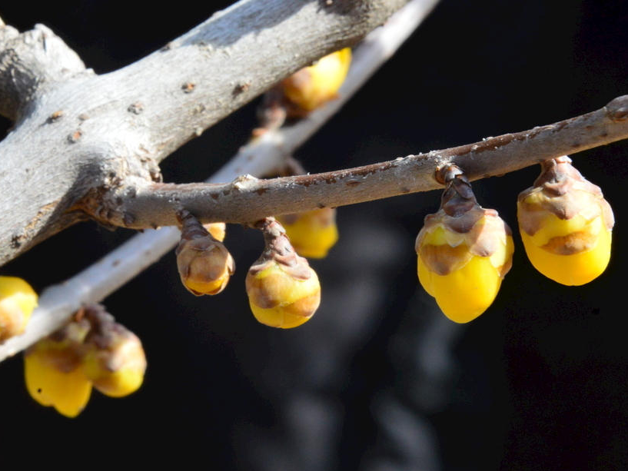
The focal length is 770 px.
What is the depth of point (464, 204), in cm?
8.4
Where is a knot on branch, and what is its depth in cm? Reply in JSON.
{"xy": [627, 104], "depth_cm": 7.4}
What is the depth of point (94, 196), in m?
0.108
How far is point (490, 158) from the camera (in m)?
0.081
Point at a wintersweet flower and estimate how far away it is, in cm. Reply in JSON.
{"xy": [566, 224], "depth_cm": 8.4}
